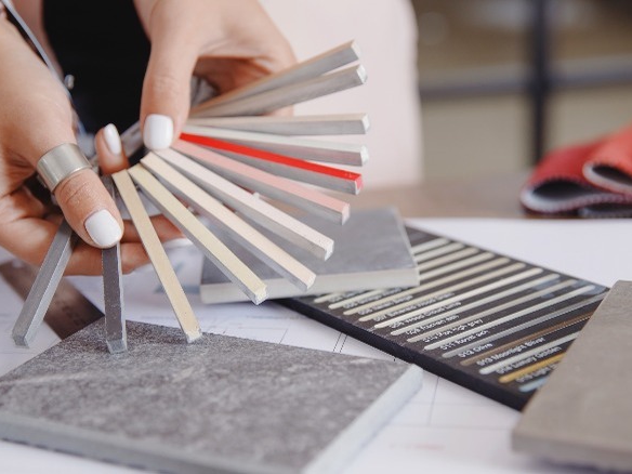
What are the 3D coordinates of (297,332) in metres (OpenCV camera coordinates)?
(-0.01, 0.06, 0.52)

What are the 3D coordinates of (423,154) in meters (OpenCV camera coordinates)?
(0.29, -0.23, 2.30)

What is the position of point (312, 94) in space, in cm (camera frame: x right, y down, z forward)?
(0, -9, 54)

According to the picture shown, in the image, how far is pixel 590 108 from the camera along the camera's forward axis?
2.08 meters

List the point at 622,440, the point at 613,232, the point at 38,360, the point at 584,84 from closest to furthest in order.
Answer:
1. the point at 622,440
2. the point at 38,360
3. the point at 613,232
4. the point at 584,84

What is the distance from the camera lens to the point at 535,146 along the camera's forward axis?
2123mm

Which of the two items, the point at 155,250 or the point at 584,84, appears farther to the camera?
the point at 584,84

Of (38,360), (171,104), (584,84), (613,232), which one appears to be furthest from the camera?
(584,84)

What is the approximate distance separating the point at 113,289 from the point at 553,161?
1.60ft

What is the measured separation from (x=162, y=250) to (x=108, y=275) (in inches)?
1.4

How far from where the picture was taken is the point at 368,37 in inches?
38.1

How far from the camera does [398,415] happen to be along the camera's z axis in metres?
0.41

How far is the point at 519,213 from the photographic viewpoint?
0.76m

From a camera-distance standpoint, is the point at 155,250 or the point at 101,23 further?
the point at 101,23

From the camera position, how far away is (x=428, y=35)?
2.22 meters

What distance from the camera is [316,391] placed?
387mm

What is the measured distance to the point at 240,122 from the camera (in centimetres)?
56

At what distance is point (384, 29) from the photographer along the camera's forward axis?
3.21 feet

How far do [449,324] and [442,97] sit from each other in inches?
68.8

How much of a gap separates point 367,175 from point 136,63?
36 cm

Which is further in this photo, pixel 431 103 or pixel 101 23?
pixel 431 103

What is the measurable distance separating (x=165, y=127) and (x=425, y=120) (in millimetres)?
1762

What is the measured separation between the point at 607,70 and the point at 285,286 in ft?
5.71
